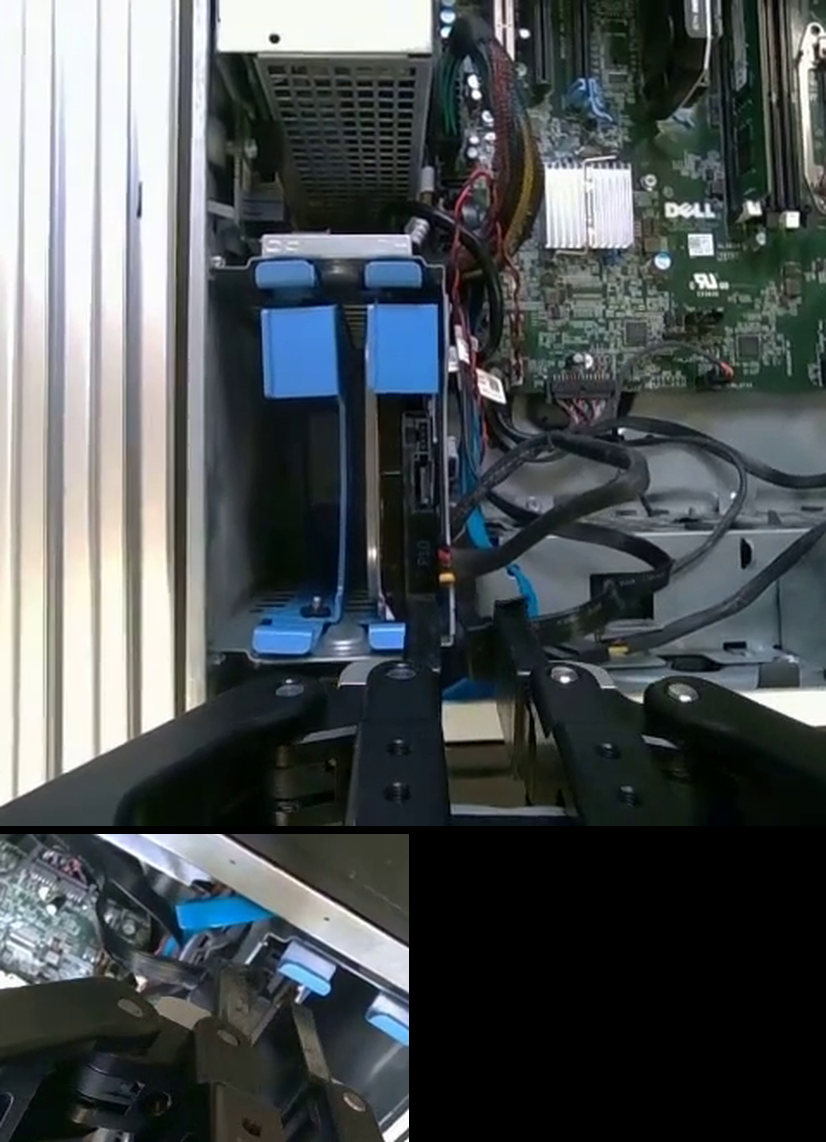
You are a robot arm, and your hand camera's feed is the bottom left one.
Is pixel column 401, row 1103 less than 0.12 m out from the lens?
Nope.

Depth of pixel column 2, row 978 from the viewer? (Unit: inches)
Estimated at 14.1 in.

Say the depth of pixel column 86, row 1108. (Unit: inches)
4.2 in or so.

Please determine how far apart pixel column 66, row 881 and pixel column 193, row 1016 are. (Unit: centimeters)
Somewhere around 21.4 cm.

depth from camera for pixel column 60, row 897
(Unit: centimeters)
The camera is 33.2 cm from pixel column 60, row 897.

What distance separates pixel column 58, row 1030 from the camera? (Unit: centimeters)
The camera is 10.1 cm from pixel column 58, row 1030.

